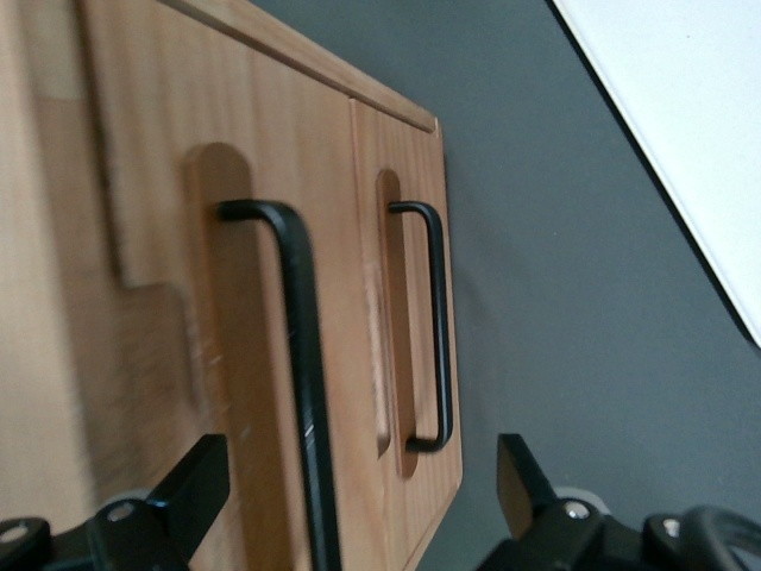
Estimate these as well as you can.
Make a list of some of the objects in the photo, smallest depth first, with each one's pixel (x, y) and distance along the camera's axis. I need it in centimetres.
1. wooden cabinet: [137, 324]; 14.0 cm
2. white panel: [684, 76]; 33.2 cm

